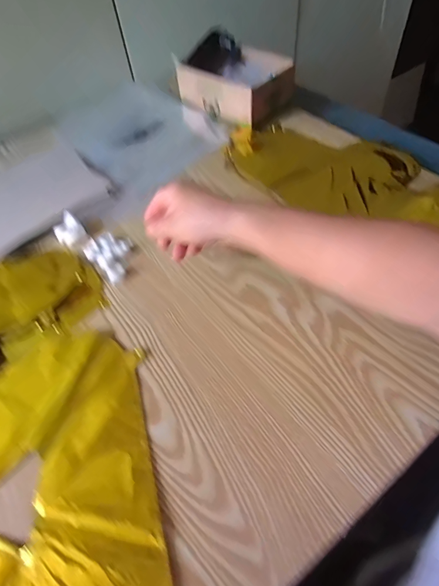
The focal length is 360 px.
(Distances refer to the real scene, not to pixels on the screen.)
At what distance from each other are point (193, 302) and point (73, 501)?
0.224 metres

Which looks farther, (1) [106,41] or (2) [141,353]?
(1) [106,41]

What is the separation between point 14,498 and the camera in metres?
0.311

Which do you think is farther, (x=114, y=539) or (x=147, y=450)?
(x=147, y=450)

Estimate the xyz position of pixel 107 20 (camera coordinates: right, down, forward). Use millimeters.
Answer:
(-214, -520, 692)

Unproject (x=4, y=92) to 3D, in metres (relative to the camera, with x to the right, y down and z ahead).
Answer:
(-0.380, -0.354, 0.640)

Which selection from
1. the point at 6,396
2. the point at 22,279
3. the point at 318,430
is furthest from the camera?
the point at 22,279

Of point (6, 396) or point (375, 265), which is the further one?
point (6, 396)

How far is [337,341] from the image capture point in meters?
0.377

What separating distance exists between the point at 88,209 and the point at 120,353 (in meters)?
0.254

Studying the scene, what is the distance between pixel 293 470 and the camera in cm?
30.8

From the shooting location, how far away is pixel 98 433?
34.0 centimetres

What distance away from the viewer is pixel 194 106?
0.698 meters

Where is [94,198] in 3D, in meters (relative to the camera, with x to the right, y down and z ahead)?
(-0.189, -0.142, 0.546)

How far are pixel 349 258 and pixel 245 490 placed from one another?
8.37 inches

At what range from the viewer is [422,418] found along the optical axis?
32.4 cm

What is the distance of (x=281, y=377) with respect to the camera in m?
0.360

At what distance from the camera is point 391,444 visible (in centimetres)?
31.3

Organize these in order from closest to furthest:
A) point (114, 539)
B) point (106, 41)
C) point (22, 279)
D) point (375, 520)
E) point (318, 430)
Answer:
point (114, 539), point (318, 430), point (22, 279), point (375, 520), point (106, 41)

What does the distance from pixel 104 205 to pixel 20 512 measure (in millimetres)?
392

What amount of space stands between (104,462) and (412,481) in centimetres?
51.8

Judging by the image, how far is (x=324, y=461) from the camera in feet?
1.016

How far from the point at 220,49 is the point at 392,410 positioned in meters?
0.715
